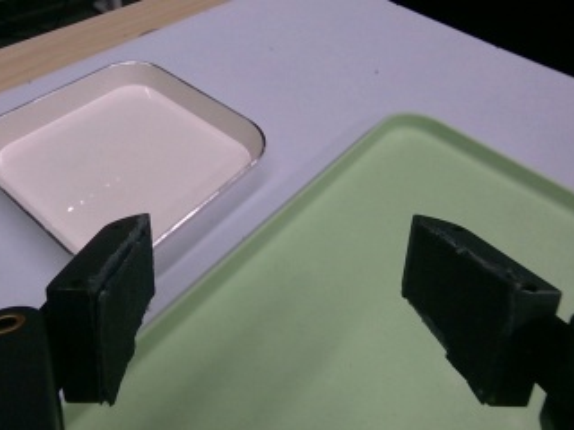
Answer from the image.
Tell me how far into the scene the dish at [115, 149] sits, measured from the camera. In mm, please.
about 276 mm
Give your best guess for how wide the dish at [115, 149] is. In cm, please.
about 14.9 cm
